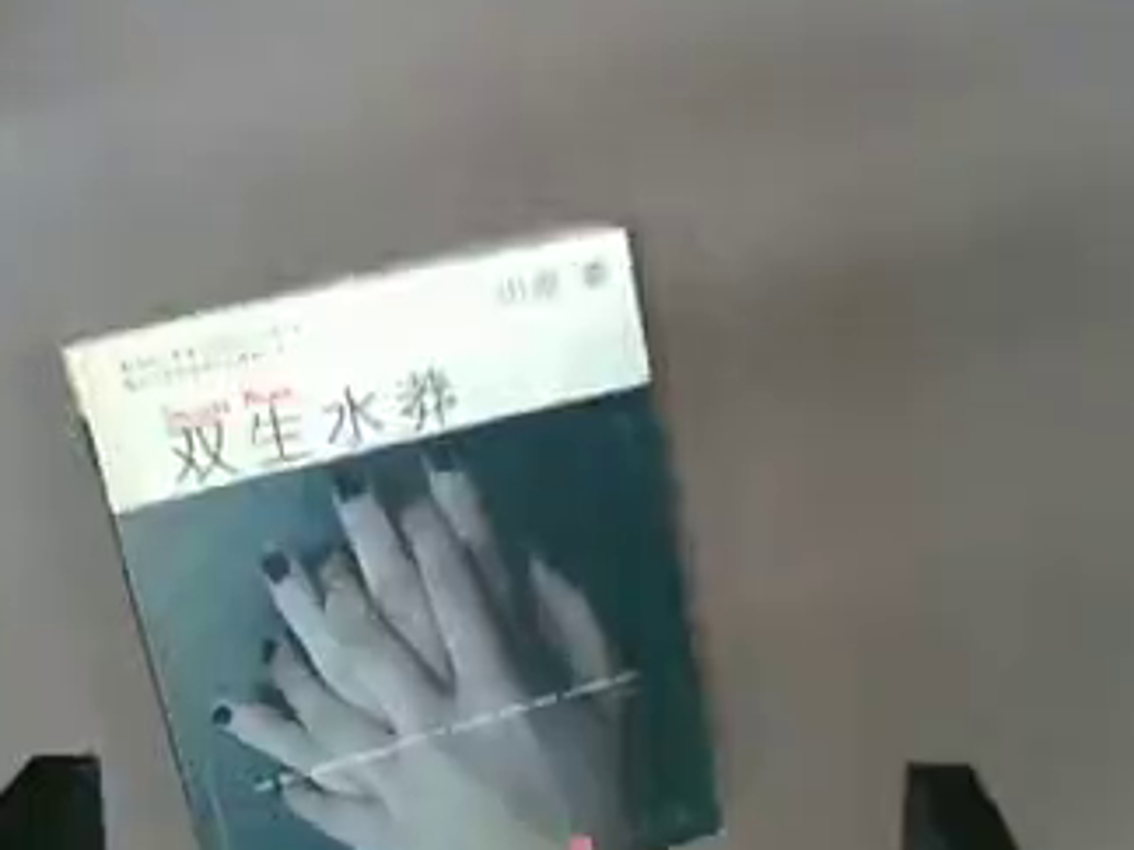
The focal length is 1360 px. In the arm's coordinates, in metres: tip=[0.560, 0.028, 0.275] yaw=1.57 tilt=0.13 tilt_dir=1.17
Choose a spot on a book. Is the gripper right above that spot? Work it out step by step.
Book: pixel (393, 505)
Spot straight below the gripper: (468, 361)
Gap right in the image: about -0.024 m
Gap up in the image: about -0.044 m
Image right, in the arm's axes = (cos(yaw), sin(yaw)) = (cos(1.57), sin(1.57)) = (0.001, 1.000)
Image up, in the arm's axes = (-sin(yaw), cos(yaw)) = (-1.000, 0.001)
Move = gap right * image right + gap up * image up = -0.024 * (0.001, 1.000) + (-0.044) * (-1.000, 0.001) = (0.044, -0.024) m
New position = tip + move = (0.560, 0.028) + (0.044, -0.024) = (0.604, 0.004) m
Length of the move = sqrt(0.044^2 + (-0.024)^2) = 0.050 m
Lined up (within 0.02 m)? 0.050 >= 0.02, so no
